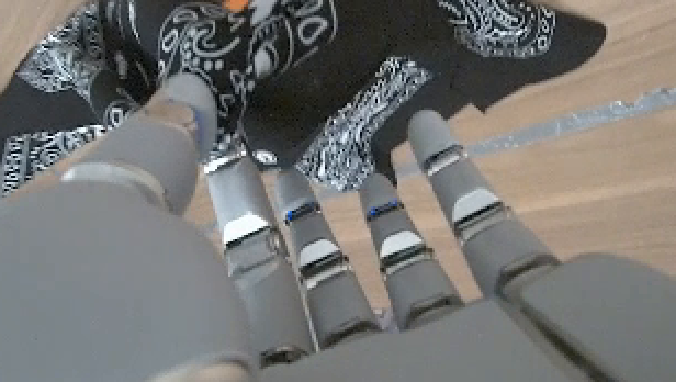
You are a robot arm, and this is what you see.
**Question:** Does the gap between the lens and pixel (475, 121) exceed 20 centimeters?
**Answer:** yes

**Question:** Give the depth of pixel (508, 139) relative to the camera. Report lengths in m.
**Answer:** Estimated at 0.457 meters.

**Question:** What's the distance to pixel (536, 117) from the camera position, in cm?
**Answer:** It's 43.2 centimeters away.

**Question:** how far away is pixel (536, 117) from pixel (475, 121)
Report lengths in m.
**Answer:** 0.048 meters

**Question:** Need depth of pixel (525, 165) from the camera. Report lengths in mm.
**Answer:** Somewhere near 477 millimeters.

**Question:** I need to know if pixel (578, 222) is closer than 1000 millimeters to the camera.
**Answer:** yes

